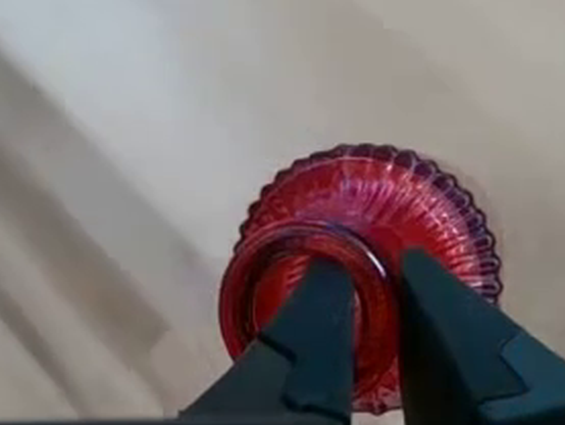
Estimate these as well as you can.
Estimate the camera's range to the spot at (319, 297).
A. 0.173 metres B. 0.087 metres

B

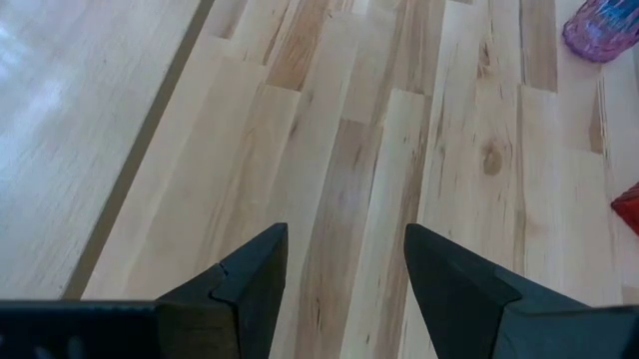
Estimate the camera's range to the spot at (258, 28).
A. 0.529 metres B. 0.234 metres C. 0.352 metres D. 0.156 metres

C

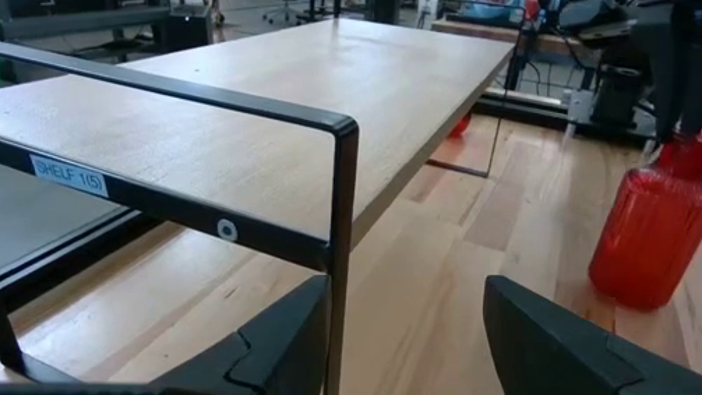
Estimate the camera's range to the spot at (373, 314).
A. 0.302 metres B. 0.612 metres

A

